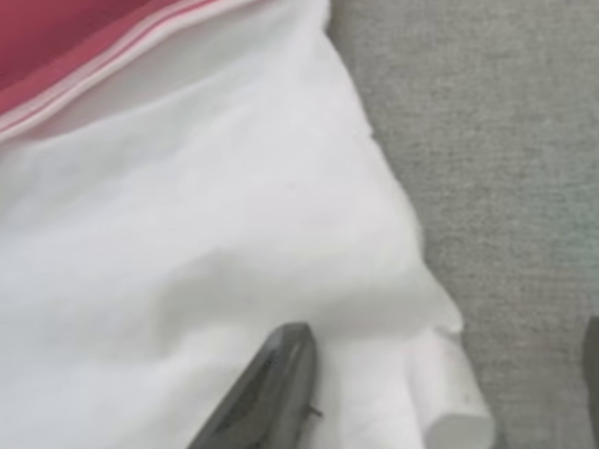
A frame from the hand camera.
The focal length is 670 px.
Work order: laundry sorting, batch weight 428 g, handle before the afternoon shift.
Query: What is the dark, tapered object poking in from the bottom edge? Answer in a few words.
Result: A gripper finger
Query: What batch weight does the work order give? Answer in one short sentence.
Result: The batch weight is 428 g.
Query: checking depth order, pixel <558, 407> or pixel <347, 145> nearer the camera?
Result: pixel <558, 407>
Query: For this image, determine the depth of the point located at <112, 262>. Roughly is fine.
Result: 5in
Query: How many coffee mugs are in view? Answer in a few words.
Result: There are none.
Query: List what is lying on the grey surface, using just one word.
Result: Fabric
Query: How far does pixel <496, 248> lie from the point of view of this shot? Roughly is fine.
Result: 4in
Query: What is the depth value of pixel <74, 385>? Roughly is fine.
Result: 4in
